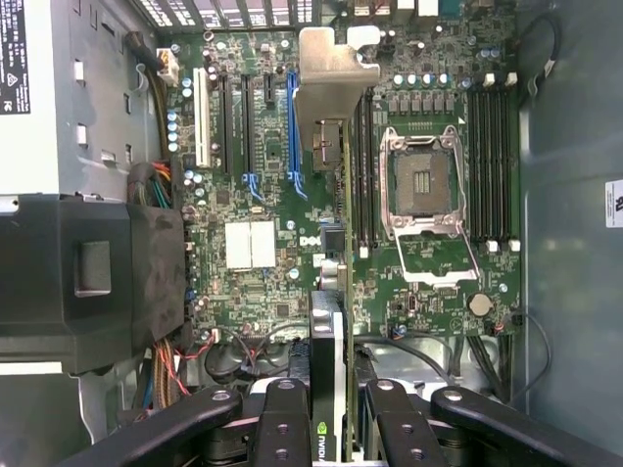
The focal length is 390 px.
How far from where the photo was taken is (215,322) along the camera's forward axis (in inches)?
13.98

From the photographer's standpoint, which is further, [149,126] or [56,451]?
[149,126]

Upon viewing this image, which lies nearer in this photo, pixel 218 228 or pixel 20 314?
pixel 20 314

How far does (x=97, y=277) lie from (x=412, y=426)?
0.205 m

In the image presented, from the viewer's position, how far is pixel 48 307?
20.8cm

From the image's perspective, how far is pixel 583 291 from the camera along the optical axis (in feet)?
0.899

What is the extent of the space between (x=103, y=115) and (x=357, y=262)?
232 mm

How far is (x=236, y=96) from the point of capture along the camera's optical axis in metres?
0.353

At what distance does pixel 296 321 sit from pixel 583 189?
251mm

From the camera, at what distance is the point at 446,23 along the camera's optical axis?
1.152ft

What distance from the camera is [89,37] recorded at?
24.5 centimetres

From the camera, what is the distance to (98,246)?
0.223 meters

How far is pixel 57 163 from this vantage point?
8.24 inches

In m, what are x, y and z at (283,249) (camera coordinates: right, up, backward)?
(-0.026, -0.014, -0.353)

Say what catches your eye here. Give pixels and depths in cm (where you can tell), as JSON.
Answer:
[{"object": "black shroud", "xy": [87, 274], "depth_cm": 22.1}, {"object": "motherboard", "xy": [254, 245], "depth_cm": 34.9}, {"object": "gpu", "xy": [336, 362]}, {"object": "open CPU socket", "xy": [421, 195], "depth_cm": 35.2}]

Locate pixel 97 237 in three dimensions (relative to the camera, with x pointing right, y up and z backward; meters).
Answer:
(-0.124, -0.002, -0.222)

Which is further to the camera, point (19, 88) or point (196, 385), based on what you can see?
point (196, 385)

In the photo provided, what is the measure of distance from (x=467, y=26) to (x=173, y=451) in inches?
15.69
